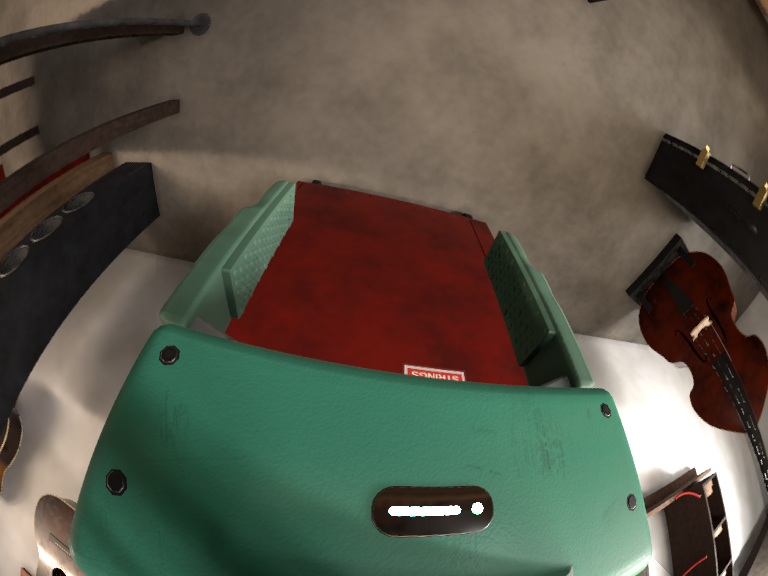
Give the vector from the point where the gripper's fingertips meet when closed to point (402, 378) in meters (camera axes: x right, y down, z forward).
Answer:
(-0.003, 0.049, -0.092)

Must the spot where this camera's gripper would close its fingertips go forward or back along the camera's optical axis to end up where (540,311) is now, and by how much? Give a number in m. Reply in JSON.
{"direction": "back", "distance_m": 0.045}

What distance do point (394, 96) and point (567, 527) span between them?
1.094 meters

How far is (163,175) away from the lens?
3.379 ft

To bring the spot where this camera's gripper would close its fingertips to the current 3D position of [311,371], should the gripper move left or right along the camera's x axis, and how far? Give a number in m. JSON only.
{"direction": "left", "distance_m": 0.019}

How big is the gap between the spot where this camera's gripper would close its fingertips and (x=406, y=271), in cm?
57.7

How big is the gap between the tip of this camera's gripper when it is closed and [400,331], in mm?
442

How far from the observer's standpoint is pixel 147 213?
106.2 cm

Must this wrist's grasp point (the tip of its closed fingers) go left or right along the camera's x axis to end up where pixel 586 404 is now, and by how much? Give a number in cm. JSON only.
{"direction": "right", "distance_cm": 4.1}

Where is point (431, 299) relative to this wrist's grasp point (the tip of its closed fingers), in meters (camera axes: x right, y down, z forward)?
(0.102, 0.059, 0.518)

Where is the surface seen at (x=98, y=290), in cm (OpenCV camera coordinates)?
(-155.3, 1.4, 103.5)

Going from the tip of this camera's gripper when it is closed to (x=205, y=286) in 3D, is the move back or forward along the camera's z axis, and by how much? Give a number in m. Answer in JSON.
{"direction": "back", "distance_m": 0.073}

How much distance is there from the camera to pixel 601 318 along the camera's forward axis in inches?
61.76

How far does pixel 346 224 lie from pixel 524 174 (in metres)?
0.760

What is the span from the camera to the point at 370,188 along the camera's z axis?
1108mm

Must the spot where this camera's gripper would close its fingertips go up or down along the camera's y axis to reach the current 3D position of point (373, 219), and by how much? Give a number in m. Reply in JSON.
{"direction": "up", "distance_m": 0.178}

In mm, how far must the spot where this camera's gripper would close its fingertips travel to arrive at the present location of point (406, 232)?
735

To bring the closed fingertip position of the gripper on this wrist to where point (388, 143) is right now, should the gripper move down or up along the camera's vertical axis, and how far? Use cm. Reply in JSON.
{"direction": "up", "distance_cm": 50.1}

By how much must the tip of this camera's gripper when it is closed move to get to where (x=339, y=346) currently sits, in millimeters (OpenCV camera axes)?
(-86, 137, 366)

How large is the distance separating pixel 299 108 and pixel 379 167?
384mm
